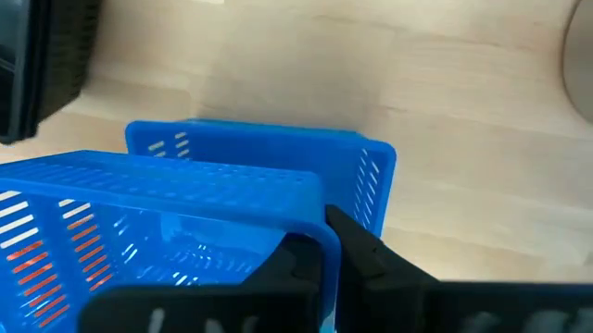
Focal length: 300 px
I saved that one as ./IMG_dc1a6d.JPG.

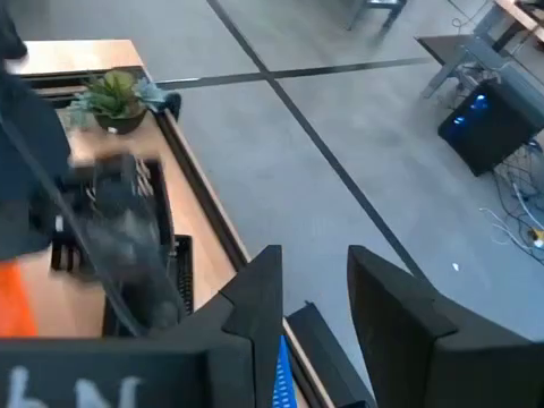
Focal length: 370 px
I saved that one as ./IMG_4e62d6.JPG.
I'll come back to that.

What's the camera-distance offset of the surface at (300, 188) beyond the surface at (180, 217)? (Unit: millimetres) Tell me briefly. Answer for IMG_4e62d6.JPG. The surface at (300, 188) is farther by 1319 millimetres.
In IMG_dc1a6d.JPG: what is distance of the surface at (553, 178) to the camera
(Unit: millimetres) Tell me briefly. Its depth is about 200 millimetres.
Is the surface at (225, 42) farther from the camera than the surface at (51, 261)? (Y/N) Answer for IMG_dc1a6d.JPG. Y
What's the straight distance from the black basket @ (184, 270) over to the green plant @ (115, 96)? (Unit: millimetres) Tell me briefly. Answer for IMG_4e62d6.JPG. Around 323 millimetres.
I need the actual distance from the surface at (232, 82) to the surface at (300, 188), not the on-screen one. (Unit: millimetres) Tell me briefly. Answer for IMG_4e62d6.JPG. Roughly 883 millimetres.
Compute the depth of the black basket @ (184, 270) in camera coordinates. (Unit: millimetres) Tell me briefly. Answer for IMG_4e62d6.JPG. Close to 554 millimetres.
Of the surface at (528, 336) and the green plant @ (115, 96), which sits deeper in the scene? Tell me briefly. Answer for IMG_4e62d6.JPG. the surface at (528, 336)
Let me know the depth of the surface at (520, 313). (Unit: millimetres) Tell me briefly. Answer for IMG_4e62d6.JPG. Approximately 1930 millimetres.
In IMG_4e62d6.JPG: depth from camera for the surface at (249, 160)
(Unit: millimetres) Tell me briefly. Maybe 1961 millimetres.
